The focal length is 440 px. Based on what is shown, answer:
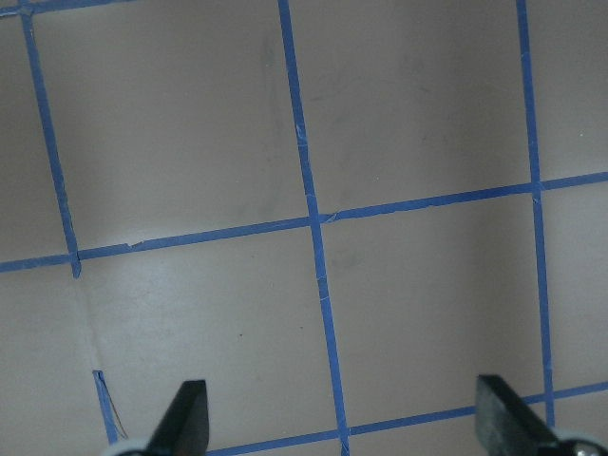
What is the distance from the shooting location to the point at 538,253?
0.48 metres

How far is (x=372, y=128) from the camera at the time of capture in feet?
1.47

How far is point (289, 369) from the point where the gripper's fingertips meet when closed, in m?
0.33

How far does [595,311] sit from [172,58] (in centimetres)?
52.2

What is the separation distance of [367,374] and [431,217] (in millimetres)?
184

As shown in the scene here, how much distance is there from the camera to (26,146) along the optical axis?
1.403 ft

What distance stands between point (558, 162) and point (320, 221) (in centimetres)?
25.8

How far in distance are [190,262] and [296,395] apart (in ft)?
0.60

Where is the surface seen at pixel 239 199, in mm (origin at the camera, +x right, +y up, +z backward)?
(-67, 29, -448)

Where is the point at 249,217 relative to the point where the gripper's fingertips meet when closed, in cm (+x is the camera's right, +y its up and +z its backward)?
(-7.0, 6.9, -29.1)

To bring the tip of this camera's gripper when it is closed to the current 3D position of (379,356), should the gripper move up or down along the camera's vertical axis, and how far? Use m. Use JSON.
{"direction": "down", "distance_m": 0.082}

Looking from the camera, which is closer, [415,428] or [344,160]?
[344,160]

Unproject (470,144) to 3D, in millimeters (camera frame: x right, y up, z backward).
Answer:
(170, 86, -456)

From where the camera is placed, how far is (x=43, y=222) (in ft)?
1.44

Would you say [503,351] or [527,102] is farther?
[503,351]

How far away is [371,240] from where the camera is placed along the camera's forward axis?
462mm

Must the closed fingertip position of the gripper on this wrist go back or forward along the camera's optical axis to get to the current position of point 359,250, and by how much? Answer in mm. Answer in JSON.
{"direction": "forward", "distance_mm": 303}

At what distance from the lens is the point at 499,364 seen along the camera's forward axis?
0.49 m

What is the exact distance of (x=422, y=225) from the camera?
464mm

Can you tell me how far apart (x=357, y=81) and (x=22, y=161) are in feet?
1.11

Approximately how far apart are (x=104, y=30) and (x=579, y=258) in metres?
0.54

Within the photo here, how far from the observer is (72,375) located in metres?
0.46

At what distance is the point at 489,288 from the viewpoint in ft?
1.57

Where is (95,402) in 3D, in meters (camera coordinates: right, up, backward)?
(-0.223, -0.185, -0.466)
